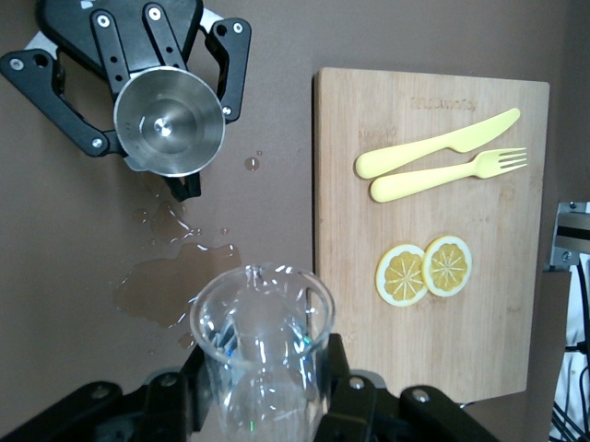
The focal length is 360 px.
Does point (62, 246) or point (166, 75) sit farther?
point (62, 246)

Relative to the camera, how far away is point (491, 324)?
366mm

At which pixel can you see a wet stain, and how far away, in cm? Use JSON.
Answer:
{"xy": [176, 281], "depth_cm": 30.0}

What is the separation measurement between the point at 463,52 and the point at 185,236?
1.012 feet

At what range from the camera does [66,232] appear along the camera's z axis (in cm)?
27.5

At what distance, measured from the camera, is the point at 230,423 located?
131 millimetres

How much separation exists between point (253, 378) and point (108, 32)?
156 millimetres

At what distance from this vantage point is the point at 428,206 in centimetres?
32.9

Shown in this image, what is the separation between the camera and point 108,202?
0.917 feet

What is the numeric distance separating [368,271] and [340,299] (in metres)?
0.036

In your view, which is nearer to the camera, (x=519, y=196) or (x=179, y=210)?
(x=179, y=210)

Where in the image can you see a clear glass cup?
[262, 343]

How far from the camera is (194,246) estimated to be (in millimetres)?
300

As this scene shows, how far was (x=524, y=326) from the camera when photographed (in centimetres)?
37.8

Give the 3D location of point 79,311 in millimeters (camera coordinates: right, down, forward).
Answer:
(-175, 72, 284)

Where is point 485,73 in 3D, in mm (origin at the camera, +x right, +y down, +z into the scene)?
(184, -146, 346)

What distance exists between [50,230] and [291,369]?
0.244m

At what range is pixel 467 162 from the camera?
332mm

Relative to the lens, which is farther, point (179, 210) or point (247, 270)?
point (179, 210)
